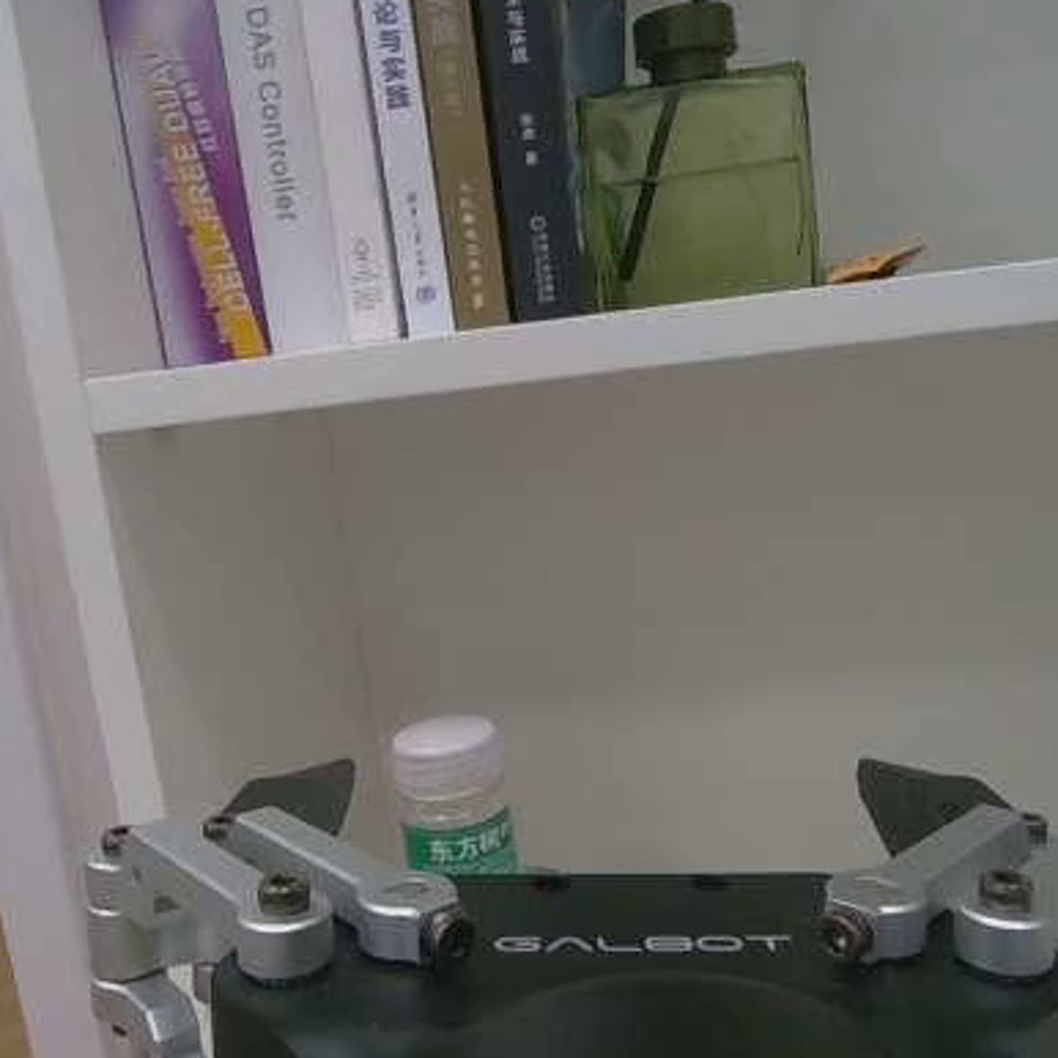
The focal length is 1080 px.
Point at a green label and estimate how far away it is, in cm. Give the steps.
Location: (478, 848)
Opposite edges: (406, 857), (515, 840)
Apparent size = √((515 − 406)² + (857 − 840)²) = 110 px
Actual size ≈ 4.0 cm
Depth = focal length × actual size ÷ apparent size = 1080 × 4.0 ÷ 110 = 39.3 cm
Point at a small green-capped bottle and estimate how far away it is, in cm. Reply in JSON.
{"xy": [722, 228], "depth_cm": 43.4}
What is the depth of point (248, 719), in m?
0.451
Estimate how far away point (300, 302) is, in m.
0.398
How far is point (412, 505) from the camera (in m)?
0.597
